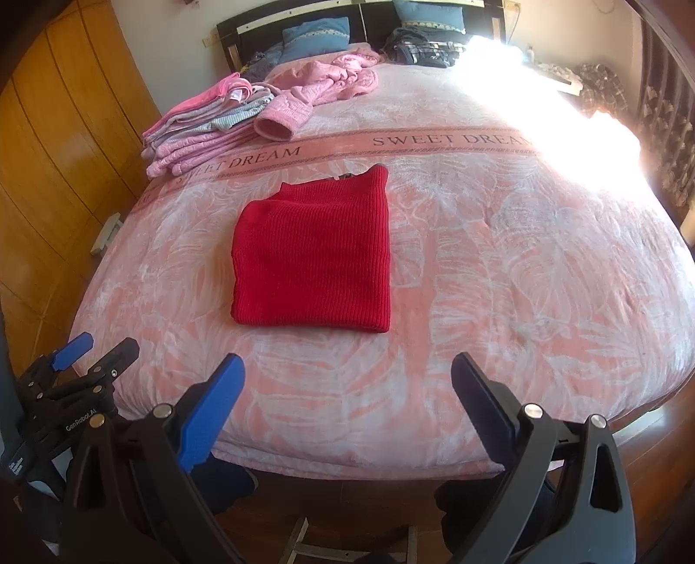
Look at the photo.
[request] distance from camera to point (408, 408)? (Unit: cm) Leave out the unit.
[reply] 24.6
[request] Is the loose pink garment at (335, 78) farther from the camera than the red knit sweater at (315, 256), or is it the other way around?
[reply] loose pink garment
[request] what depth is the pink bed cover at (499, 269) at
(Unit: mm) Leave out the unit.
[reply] 316
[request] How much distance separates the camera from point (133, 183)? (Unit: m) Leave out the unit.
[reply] 1.425
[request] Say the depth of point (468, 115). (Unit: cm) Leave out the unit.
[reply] 56.9
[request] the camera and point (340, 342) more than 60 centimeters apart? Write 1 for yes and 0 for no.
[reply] 0
